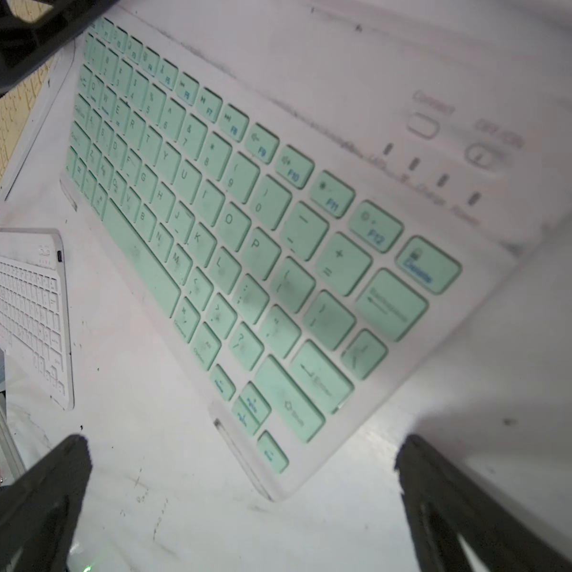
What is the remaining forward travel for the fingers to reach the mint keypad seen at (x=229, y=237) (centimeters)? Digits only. 6.5
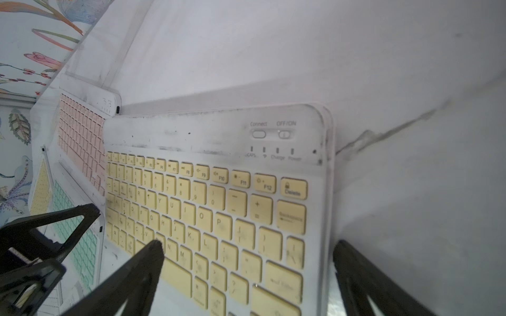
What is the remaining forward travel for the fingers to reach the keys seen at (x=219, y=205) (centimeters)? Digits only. 2.8
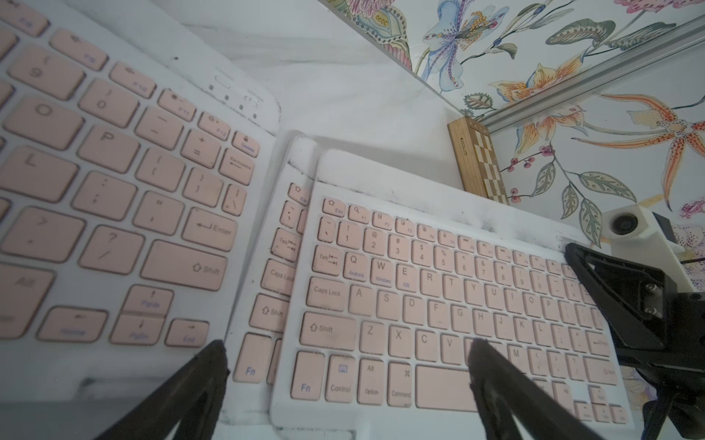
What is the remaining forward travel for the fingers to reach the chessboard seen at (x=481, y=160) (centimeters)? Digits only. 31.2
